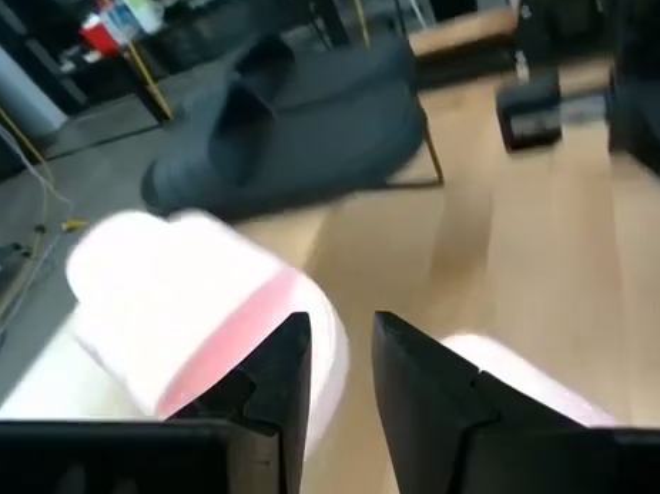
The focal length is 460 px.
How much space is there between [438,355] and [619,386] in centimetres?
27.3

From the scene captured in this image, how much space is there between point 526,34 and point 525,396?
0.590m

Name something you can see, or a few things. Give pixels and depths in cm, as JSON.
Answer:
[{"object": "pink slipper", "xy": [174, 302], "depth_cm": 21.1}]

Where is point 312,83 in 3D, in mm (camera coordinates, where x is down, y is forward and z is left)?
(-126, 357, 14)

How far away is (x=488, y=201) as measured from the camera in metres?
0.444

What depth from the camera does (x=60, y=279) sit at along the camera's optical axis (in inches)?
97.88

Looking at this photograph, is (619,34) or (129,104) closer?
(619,34)

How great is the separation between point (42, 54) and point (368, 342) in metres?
4.915

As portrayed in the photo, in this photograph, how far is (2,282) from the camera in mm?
2663

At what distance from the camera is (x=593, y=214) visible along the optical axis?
38.7cm

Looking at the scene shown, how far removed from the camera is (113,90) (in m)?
4.239

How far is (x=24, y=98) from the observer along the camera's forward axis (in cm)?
404.7

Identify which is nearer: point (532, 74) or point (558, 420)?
point (558, 420)

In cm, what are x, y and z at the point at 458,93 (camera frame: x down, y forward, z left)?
(-19.1, 58.5, -15.8)

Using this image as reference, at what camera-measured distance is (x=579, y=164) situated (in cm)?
42.9

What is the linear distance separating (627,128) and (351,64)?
0.608 ft

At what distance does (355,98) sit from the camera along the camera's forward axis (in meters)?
0.326

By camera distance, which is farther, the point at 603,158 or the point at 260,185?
the point at 603,158
